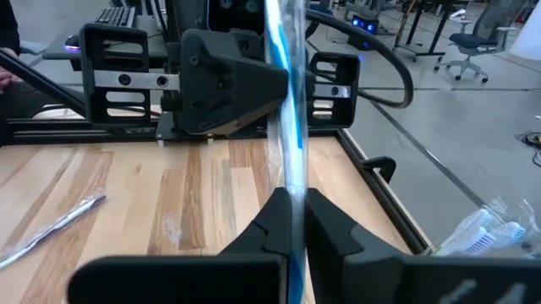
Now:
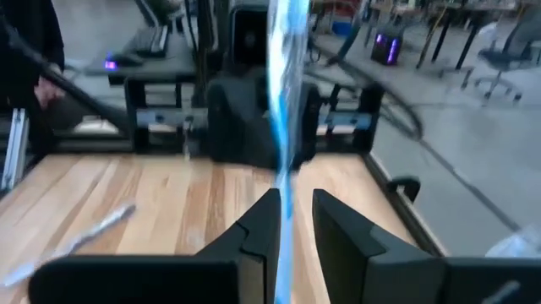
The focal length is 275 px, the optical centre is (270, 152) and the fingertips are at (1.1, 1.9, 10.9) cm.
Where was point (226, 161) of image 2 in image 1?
[203, 143]
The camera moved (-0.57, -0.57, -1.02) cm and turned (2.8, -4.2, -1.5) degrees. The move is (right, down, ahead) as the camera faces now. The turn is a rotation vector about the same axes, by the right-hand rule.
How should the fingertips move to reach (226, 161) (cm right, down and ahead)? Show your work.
Match in image 1: (203, 143)
Lens distortion: small
Without the rotation = (203, 143) rotated by (-2.8, 4.2, 1.5) degrees = (224, 155)
Shift in y = 155 − 161 = -6 px, too small to triangulate
Depth ≈ 18.5 cm
Right of the camera = (x − centre x) × depth / focal length = (226 − 270) × 18.5 / 275 = -3.0 cm
Down from the camera = (y − centre y) × depth / focal length = (161 − 152) × 18.5 / 275 = 0.6 cm
From the fingertips = (right, down, depth) − fingertips = (-3.0, 0.6, 18.5) − (1.1, 1.9, 10.9) = (-4.1, -1.3, 7.6) cm
Between the fingers? no
